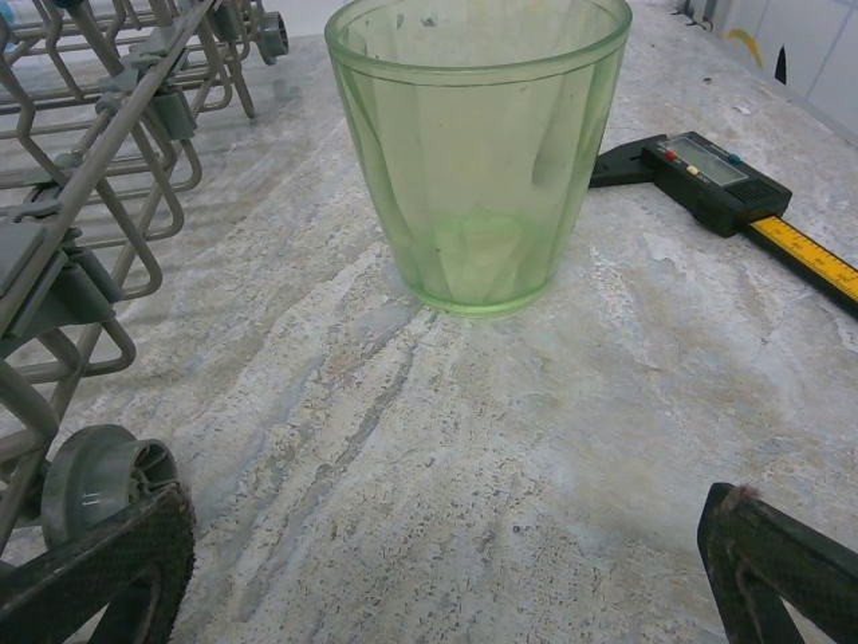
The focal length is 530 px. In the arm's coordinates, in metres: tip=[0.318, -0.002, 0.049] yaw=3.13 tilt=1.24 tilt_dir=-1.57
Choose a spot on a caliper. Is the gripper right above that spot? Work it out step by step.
Caliper: at (731, 188)
Spot straight below the gripper: (456, 593)
Gap right in the picture ≈ 0.115 m
Gap up in the picture ≈ 0.144 m
Picture right, in the arm's axes = (cos(yaw), sin(yaw)) = (cos(3.13), sin(3.13)) = (-1.000, 0.012)
Picture up, in the arm's axes = (-sin(yaw), cos(yaw)) = (-0.012, -1.000)
Move = gap right · picture right + gap up · picture up = 0.115 · (-1.000, 0.012) + 0.144 · (-0.012, -1.000) = (-0.117, -0.143) m
Target = tip + move = (0.318, -0.002) + (-0.117, -0.143) = (0.201, -0.145) m
Length of the move = √((-0.117)² + (-0.143)²) = 0.185 m
Lined up (within 0.02 m)? 0.185 ≥ 0.02, so no
